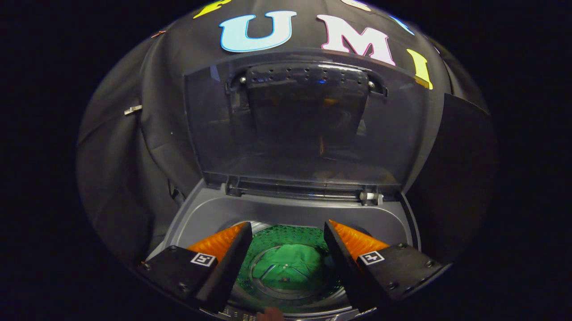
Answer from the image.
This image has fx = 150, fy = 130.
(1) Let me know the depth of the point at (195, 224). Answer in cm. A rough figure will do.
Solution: The point at (195, 224) sits about 19 centimetres away.
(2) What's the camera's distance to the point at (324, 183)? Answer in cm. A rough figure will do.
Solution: 21 centimetres from the camera.
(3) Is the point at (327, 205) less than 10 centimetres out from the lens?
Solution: nope
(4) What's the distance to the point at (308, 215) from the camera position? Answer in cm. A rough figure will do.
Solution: Close to 21 centimetres.
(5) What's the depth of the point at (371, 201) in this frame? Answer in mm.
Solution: 193 millimetres, roughly.
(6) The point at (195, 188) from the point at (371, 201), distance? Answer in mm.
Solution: They're about 293 millimetres apart.
